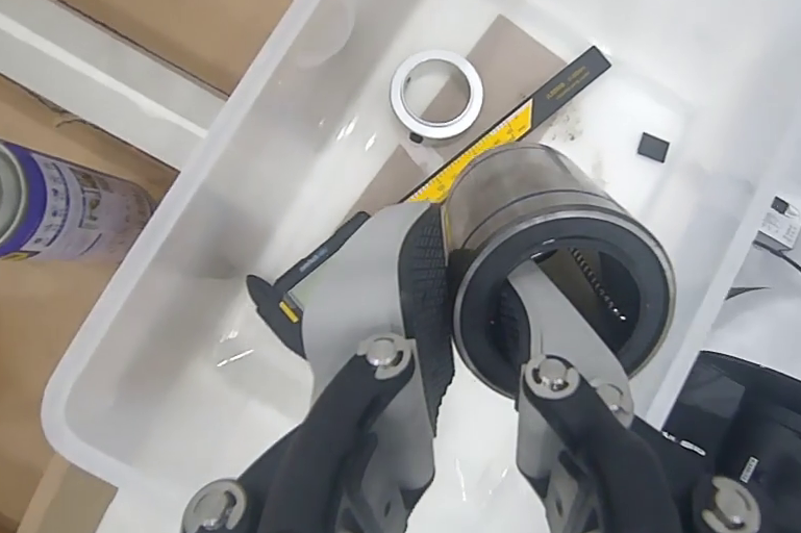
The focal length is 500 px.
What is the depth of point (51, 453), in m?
0.245
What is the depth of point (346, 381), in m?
0.091
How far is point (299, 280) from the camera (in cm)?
24.9
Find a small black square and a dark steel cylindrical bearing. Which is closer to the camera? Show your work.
Small black square: pixel (656, 149), depth ≈ 28.8 cm
Dark steel cylindrical bearing: pixel (522, 202), depth ≈ 12.5 cm
Depths: 12.5 < 28.8
Answer: dark steel cylindrical bearing
